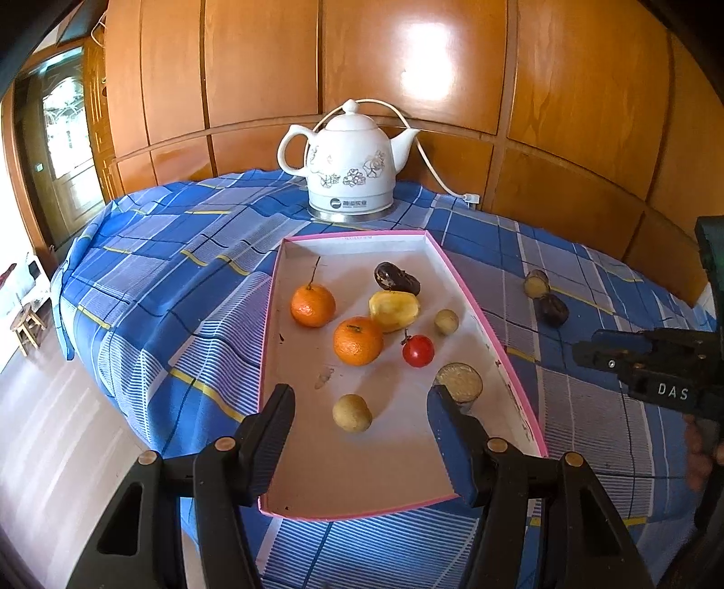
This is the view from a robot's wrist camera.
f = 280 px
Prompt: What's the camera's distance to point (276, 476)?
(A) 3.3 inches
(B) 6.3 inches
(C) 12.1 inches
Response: (B) 6.3 inches

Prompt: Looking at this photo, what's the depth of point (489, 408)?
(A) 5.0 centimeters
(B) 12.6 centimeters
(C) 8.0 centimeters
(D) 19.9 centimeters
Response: (D) 19.9 centimeters

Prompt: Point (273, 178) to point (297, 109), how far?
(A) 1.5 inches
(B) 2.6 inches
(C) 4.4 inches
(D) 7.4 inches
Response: (D) 7.4 inches

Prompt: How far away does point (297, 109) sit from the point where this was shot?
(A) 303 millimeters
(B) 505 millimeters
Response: (B) 505 millimeters

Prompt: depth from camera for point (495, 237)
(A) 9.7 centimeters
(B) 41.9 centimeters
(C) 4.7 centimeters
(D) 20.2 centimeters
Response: (B) 41.9 centimeters

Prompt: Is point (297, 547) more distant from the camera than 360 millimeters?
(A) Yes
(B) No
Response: (B) No

